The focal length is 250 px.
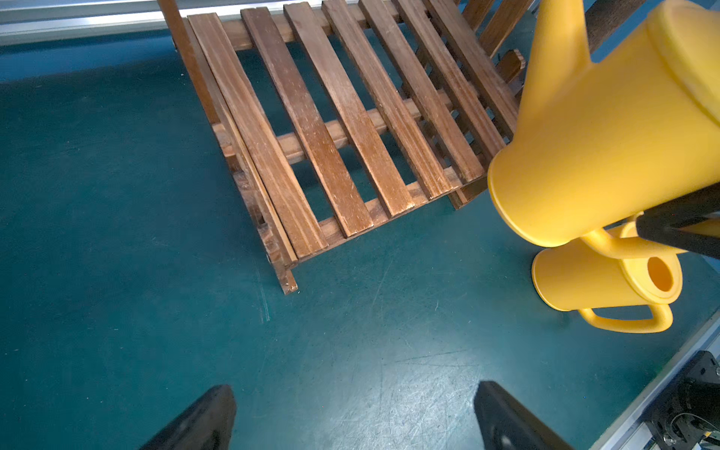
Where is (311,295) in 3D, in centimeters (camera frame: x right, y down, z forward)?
(-5.5, 6.6, 30.8)

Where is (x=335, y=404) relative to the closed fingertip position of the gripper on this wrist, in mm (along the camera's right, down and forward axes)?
(-23, 125, 189)

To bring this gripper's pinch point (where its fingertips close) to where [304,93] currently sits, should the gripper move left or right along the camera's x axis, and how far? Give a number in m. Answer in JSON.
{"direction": "left", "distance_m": 0.041}

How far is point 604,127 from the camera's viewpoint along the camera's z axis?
0.14 metres

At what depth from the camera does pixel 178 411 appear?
0.819 feet

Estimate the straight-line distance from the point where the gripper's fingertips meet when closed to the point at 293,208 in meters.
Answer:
0.11

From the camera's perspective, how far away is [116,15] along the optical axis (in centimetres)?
29.2

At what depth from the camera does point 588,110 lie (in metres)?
0.15

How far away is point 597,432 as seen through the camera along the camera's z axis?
35.5 cm

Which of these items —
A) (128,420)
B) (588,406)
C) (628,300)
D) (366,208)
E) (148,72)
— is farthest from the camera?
(588,406)

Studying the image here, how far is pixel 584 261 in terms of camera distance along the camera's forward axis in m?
0.33

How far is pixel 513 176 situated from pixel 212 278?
1.036 ft

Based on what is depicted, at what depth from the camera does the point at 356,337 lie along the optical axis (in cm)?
30.8

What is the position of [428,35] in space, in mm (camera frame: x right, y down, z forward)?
(74, -194, 258)

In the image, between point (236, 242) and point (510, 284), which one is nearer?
point (236, 242)

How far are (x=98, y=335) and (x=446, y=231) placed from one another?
1.397ft

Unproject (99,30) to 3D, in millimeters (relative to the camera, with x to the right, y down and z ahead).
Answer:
(-309, -234, 303)

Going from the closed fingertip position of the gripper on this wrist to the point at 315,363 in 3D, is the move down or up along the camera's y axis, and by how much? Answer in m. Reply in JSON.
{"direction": "down", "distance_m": 0.085}

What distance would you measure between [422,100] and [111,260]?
0.36 metres

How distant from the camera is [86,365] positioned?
243 millimetres

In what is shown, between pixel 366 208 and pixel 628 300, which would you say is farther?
pixel 628 300

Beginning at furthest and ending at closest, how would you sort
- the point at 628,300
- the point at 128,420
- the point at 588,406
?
the point at 588,406
the point at 628,300
the point at 128,420

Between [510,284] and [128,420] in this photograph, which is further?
[510,284]

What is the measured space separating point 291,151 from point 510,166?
6.85 inches

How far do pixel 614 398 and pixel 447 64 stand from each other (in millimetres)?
504

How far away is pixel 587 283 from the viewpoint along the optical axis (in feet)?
1.09

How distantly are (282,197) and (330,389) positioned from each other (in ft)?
0.72
